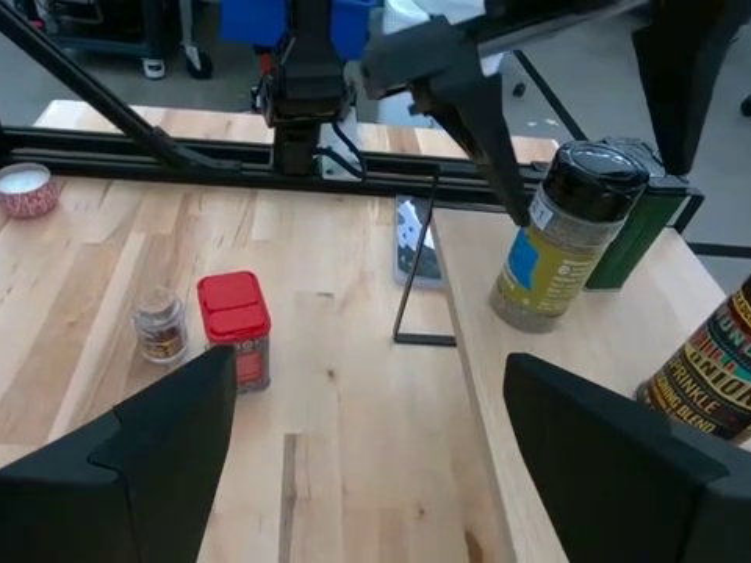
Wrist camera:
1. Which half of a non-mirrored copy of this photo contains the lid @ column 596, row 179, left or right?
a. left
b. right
b
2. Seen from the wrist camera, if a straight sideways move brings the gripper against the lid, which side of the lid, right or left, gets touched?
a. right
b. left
b
